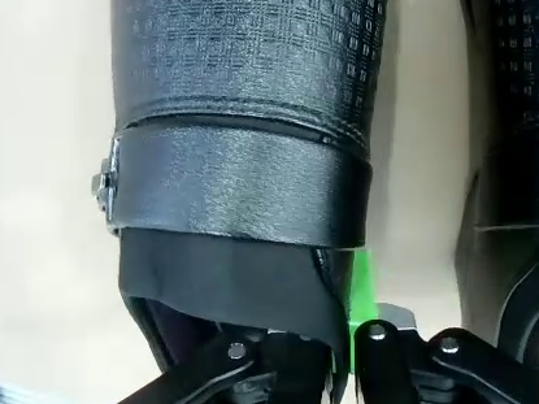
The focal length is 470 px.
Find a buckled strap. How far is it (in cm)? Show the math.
Pixel: (227, 182)
Endpoints: (228, 236), (237, 127)
Apparent size = √((237 − 228)² + (236 − 127)²) = 109 px
True size ≈ 2.2 cm
Depth = focal length × true size / apparent size = 470 × 2.2 / 109 = 9.5 cm
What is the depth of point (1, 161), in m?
0.19
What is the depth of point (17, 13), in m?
0.16
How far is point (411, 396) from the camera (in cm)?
8.2
